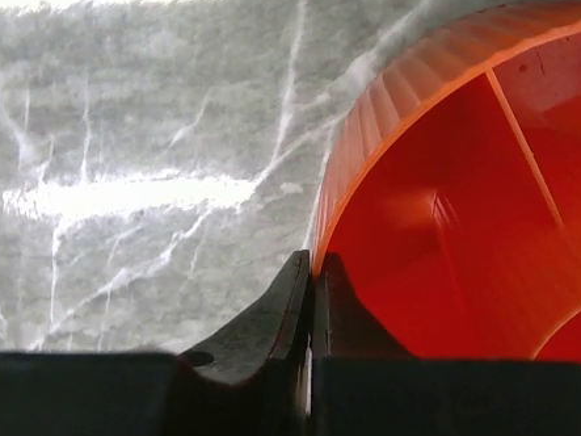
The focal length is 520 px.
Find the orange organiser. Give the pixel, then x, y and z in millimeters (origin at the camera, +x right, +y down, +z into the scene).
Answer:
(535, 218), at (66, 0, 134)

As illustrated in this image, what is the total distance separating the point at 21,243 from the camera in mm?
239

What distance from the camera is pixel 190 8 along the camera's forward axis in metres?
0.191

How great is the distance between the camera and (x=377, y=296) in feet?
0.577

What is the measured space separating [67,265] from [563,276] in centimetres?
20.8

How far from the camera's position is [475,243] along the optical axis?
6.00 inches

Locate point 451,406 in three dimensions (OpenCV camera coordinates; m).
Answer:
(0.010, 0.012, 0.032)

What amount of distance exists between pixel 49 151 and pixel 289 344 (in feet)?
0.571

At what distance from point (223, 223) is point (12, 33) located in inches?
4.26

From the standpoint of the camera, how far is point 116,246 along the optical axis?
0.776 feet

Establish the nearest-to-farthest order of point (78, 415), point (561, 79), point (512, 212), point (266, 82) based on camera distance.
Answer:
point (78, 415)
point (512, 212)
point (561, 79)
point (266, 82)

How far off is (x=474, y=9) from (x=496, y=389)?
182 millimetres

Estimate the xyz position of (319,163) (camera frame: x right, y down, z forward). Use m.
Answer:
(0.012, -0.023, 0.212)

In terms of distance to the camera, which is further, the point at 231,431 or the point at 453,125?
the point at 453,125

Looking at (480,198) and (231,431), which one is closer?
(231,431)

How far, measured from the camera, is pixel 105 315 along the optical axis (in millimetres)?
253

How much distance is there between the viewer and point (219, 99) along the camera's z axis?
204mm

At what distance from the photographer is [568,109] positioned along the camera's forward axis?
0.170 m
